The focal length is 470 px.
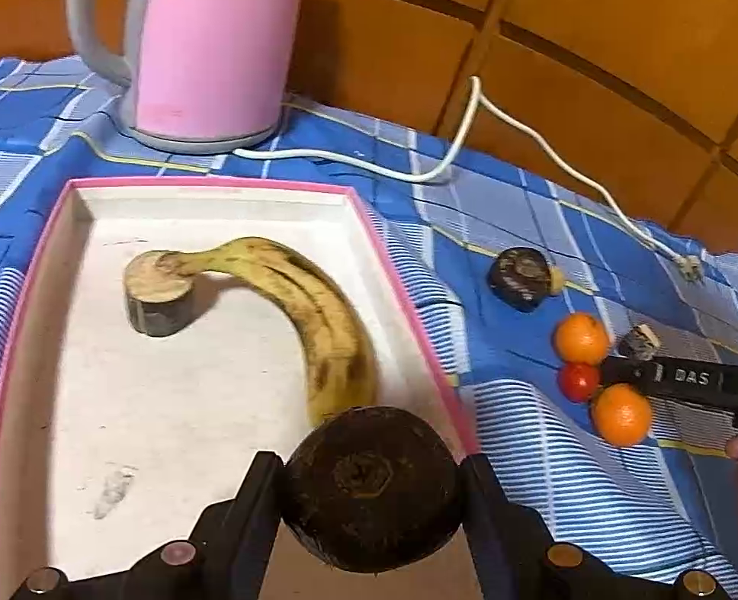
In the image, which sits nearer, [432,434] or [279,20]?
[432,434]

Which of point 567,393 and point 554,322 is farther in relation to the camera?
point 554,322

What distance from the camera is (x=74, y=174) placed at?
26.9 centimetres

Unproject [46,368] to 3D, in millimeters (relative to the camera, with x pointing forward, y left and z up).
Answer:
(173, 145, -28)

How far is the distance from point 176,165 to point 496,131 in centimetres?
37.1

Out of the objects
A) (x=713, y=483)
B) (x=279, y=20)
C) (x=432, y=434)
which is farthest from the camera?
(x=279, y=20)

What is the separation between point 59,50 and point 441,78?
1.596ft

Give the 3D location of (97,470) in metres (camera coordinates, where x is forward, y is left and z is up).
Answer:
(0.153, 0.107, -0.064)

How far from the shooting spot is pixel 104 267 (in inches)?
9.09

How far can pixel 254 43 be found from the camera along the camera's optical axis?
304 millimetres

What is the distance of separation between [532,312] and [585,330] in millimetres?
51

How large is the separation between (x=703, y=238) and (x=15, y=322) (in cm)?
81.3

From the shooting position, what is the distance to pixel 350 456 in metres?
0.103

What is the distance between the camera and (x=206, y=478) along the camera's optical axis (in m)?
0.167

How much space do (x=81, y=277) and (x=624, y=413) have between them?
317 mm

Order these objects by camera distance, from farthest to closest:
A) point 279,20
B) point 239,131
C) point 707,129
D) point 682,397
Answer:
point 707,129 > point 239,131 > point 279,20 > point 682,397

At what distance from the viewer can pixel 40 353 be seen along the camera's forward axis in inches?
6.82

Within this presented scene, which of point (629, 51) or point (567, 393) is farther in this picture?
point (629, 51)

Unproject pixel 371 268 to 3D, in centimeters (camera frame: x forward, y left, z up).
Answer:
(26.7, -0.2, 1.8)

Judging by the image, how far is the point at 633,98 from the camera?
47.9 cm

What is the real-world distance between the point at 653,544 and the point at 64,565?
254 mm

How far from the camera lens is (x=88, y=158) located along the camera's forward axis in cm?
29.2

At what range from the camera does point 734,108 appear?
0.457 m
